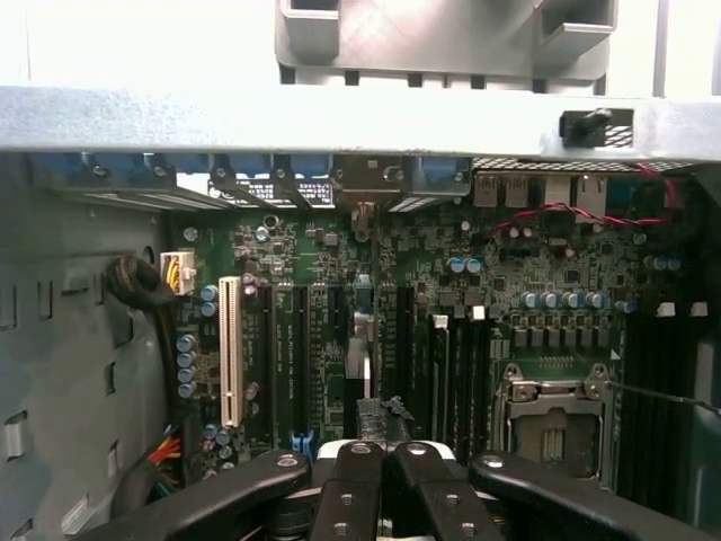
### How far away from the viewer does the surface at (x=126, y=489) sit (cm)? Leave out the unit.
20.4

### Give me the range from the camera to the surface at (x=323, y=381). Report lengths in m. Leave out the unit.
0.268

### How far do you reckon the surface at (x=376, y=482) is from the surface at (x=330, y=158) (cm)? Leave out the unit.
9.8

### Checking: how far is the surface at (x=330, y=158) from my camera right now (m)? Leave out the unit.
0.146

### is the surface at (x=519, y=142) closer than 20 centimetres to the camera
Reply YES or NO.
YES

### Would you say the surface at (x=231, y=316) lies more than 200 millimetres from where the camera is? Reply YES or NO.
YES

